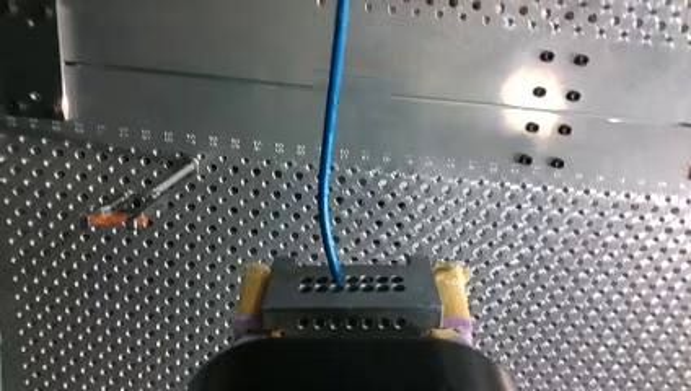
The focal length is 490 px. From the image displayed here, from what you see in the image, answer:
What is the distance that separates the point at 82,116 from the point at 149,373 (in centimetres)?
27.0

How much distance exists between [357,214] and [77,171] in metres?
0.262

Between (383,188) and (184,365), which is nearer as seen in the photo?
(383,188)

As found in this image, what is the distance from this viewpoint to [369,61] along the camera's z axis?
0.427 m

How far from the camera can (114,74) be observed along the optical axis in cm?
42.9

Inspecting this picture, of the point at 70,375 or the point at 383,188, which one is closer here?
the point at 383,188

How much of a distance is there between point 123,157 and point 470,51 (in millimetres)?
326

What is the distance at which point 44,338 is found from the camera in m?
0.506

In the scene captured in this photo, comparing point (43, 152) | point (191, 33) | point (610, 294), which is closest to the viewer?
point (191, 33)

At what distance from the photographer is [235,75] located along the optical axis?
0.430 metres

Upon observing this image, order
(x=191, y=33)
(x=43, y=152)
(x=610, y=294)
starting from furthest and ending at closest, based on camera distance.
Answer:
1. (x=610, y=294)
2. (x=43, y=152)
3. (x=191, y=33)

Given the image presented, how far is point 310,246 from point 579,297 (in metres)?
0.275

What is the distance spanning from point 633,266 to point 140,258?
1.586 feet

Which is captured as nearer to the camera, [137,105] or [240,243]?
[137,105]

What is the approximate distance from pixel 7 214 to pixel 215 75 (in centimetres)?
24.3

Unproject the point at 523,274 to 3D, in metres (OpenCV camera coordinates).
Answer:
(0.175, 0.065, 0.489)

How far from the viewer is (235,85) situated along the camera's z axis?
43.2 cm

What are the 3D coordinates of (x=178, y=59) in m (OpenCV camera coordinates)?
(-0.146, -0.130, 0.426)

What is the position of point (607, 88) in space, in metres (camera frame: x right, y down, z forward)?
(0.229, -0.106, 0.435)

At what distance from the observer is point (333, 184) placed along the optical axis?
46.0 cm

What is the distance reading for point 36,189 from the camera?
46.0 cm

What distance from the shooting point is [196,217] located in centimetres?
46.8

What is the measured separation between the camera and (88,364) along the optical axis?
51.6 cm
